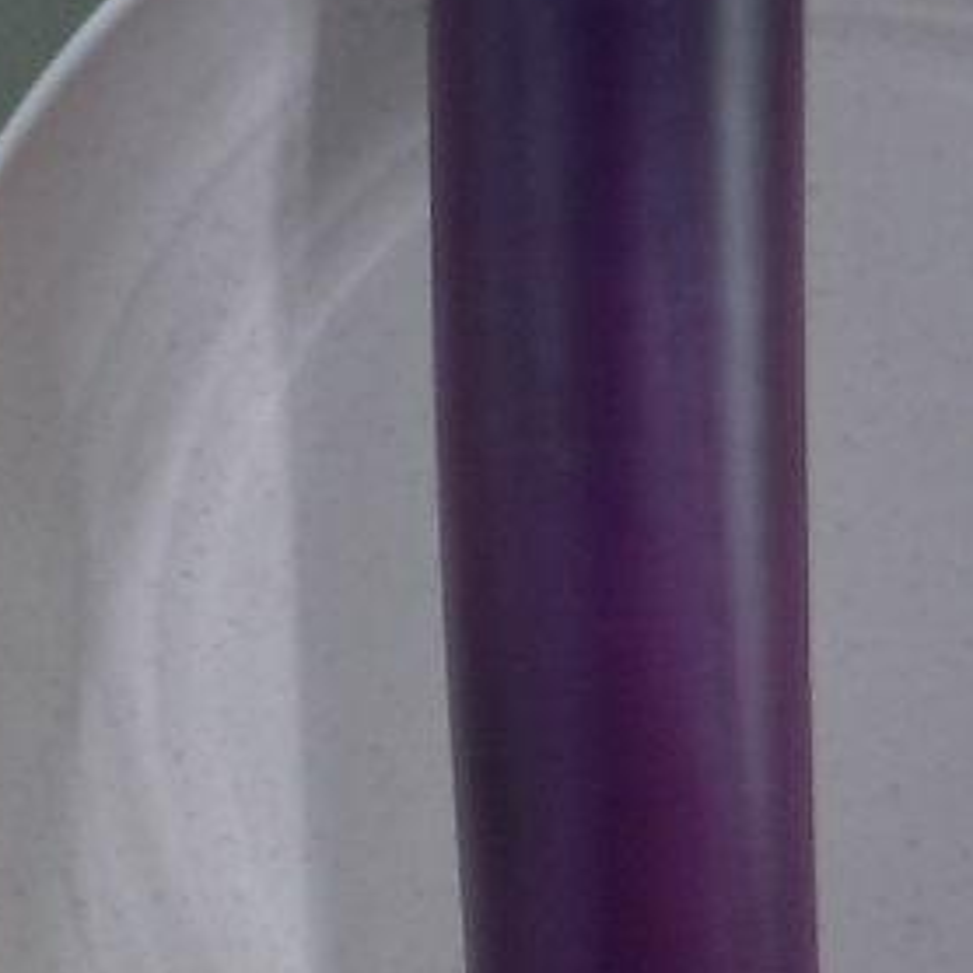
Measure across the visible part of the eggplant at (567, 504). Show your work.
True size ≈ 4.0 cm
Edges: (441, 508), (802, 499)
Size in the image = sqrt((802 - 441)^2 + (508 - 499)^2) = 361 px
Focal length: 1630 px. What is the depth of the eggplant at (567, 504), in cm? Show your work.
Depth = focal length * true size / size in the image = 1630 * 4.0 / 361 = 18.1 cm
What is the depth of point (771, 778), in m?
0.176
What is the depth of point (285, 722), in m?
0.216
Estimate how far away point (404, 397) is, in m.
0.217
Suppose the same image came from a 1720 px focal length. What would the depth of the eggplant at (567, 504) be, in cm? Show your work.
Depth = focal length * true size / size in the image = 1720 * 4.0 / 361 = 19.1 cm
